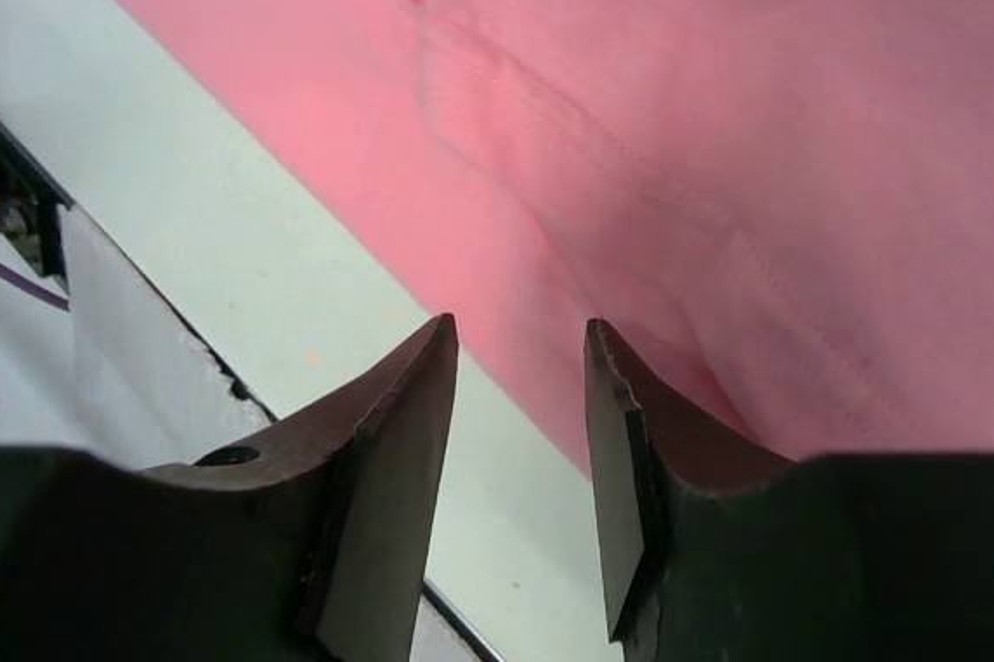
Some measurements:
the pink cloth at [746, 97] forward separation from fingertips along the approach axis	3cm
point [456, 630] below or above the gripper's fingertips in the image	below
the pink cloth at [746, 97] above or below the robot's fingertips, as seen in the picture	above
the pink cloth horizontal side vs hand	right
